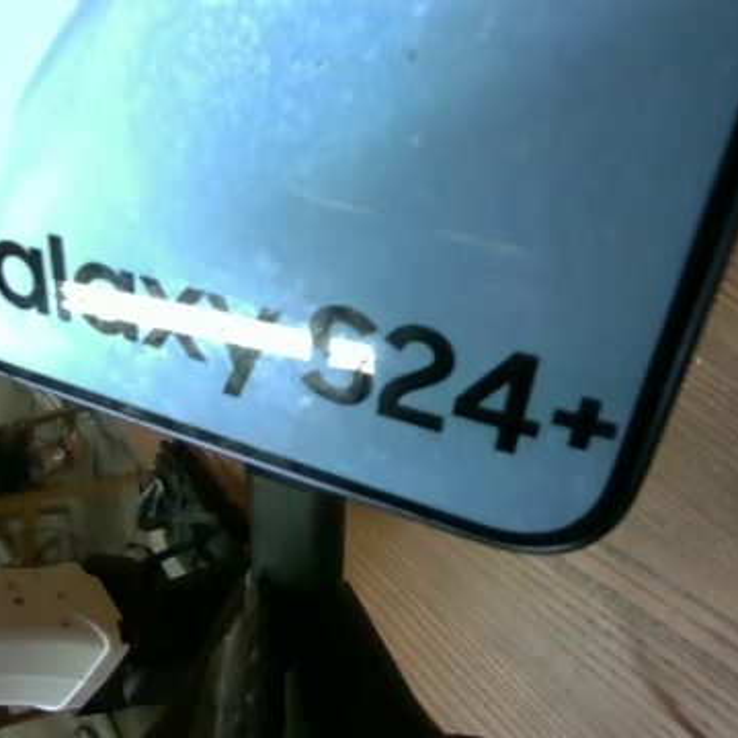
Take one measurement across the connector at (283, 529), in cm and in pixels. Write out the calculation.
True size: about 1.2 cm
Edge pixels: (251, 529), (343, 529)
Size in the image = 343 - 251 = 92 px
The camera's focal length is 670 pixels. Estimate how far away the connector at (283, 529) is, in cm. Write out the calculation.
Depth = focal length * true size / size in the image = 670 * 1.2 / 92 = 8.7 cm
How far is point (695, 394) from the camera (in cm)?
30.1
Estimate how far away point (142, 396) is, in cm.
6.5
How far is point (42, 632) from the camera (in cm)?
33.0
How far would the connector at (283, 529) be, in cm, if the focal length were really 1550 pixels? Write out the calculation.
Depth = focal length * true size / size in the image = 1550 * 1.2 / 92 = 20.2 cm
